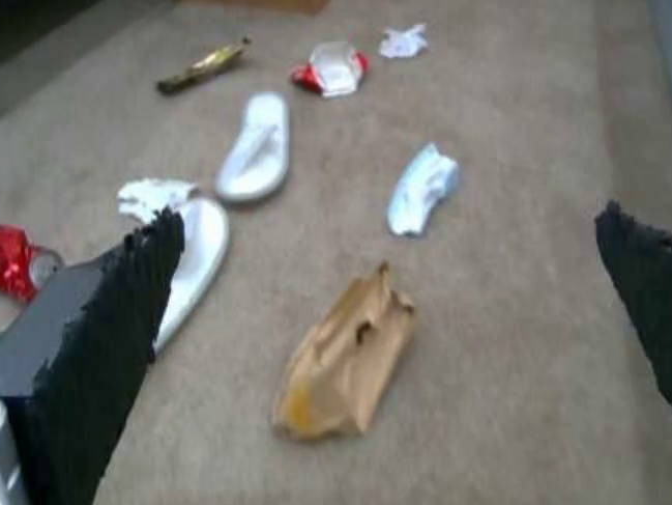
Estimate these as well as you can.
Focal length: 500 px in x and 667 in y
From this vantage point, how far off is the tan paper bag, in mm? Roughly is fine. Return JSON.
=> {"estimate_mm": 519}
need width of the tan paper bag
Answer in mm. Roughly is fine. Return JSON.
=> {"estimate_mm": 99}
